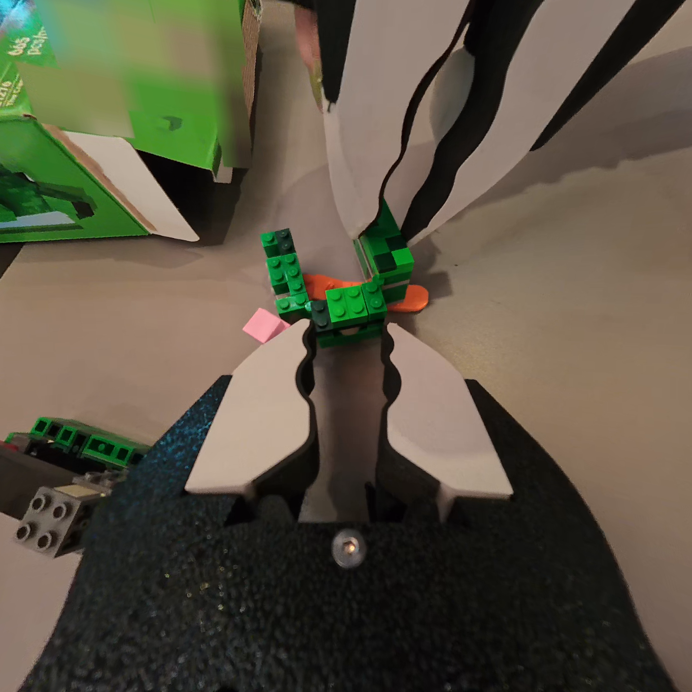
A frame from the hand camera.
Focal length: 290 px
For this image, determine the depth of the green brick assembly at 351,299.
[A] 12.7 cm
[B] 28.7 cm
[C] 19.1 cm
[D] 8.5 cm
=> [A] 12.7 cm
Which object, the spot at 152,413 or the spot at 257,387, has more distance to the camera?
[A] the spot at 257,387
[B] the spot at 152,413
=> [B] the spot at 152,413
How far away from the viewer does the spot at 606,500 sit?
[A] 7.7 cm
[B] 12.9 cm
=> [B] 12.9 cm
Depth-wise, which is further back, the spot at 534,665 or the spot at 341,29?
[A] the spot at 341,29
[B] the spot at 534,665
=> [A] the spot at 341,29
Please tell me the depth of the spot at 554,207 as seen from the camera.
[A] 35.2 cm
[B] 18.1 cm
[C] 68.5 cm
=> [B] 18.1 cm
